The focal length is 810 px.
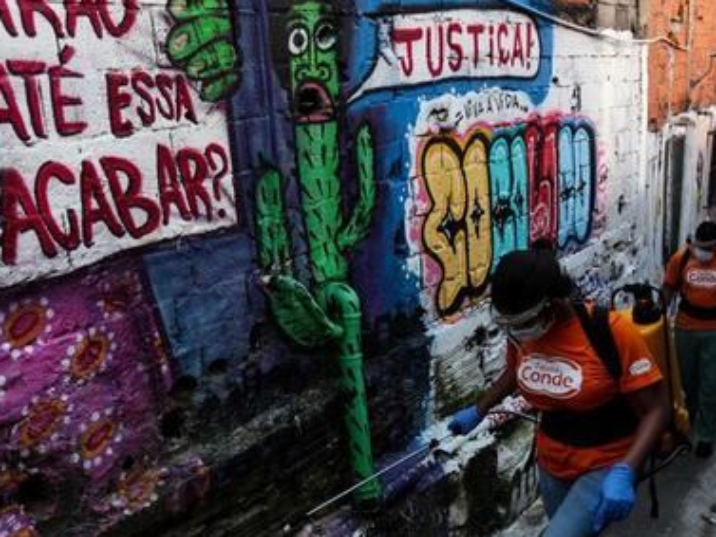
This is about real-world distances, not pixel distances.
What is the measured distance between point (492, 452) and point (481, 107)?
7.71 ft

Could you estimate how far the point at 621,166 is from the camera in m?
7.78

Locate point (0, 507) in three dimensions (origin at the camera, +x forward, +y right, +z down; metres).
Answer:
(3.01, -1.28, 0.87)

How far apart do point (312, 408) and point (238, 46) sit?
1806 millimetres

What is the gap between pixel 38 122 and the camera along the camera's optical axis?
2987 millimetres

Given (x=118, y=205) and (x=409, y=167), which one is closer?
(x=118, y=205)

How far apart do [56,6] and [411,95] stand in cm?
224

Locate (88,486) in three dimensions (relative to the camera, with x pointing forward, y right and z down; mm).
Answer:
(3277, -1062, 867)

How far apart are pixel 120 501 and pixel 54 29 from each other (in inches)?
72.5

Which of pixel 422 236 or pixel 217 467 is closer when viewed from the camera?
pixel 217 467

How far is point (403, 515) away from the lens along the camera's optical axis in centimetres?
465

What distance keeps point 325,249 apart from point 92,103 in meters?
1.47

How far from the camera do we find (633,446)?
108 inches

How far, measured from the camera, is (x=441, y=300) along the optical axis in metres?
5.21

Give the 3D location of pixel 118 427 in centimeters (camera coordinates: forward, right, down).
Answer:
(336, -97, 65)

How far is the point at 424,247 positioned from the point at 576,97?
260cm

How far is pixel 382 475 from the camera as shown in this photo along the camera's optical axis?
181 inches

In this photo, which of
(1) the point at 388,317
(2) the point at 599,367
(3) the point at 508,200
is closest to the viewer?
(2) the point at 599,367

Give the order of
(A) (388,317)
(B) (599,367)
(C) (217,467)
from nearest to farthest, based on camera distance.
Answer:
(B) (599,367) < (C) (217,467) < (A) (388,317)

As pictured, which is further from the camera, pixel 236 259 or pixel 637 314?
pixel 637 314

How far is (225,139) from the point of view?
366 cm

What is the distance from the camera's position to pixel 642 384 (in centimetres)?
275

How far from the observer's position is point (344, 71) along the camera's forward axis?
4275 millimetres
